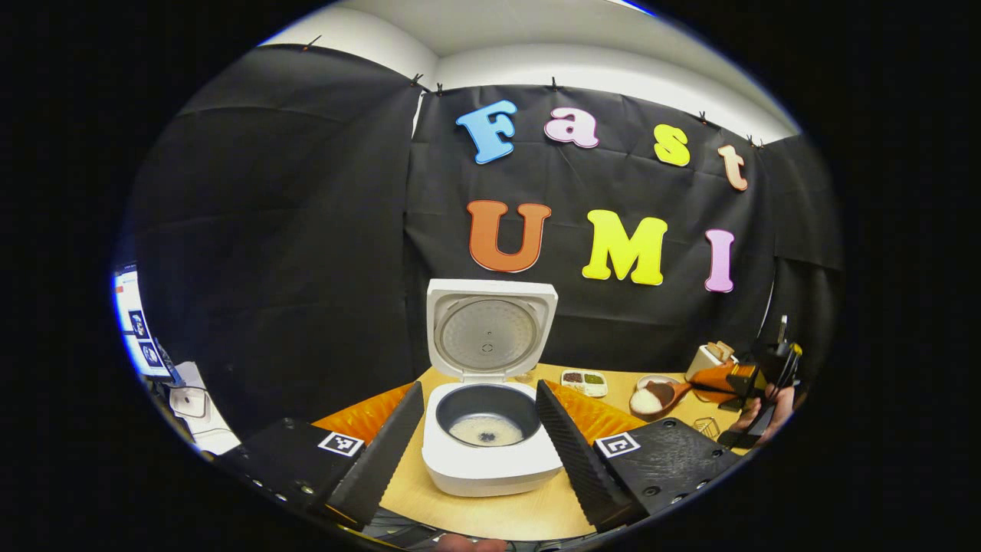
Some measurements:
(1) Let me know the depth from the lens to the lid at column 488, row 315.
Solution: Roughly 41.9 cm.
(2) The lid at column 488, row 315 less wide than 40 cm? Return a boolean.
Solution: True
